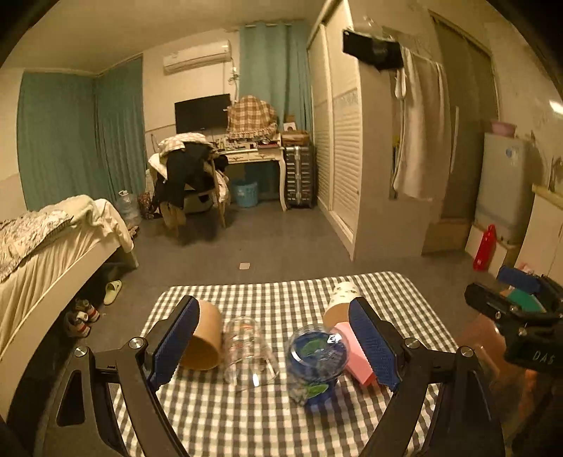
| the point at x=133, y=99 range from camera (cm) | 215.8 |
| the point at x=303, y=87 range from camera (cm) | 215.8 |
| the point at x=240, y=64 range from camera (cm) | 203.0 |
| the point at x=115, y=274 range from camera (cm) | 139.2 |
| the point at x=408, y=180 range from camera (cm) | 113.1 |
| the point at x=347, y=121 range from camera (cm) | 138.7 |
